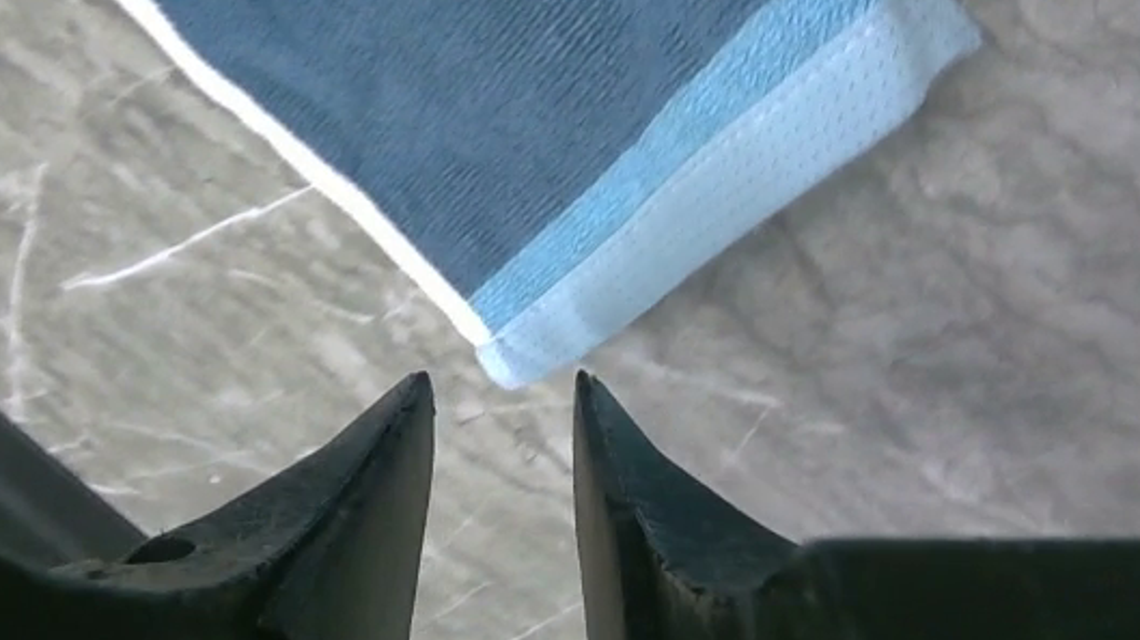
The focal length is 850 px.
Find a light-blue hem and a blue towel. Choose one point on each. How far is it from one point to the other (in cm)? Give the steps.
Light-blue hem: at (865, 80), depth: about 14.2 cm
Blue towel: at (563, 24), depth: about 15.9 cm
Gap across the image: about 5.2 cm
Depth gap = 15.9 - 14.2 = 1.7 cm
Distance = sqrt(gap across the image^2 + depth gap^2) = sqrt(5.2^2 + 1.7^2) = 5.5 cm
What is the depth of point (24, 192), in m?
0.26
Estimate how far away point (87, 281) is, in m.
0.27
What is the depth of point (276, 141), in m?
0.21
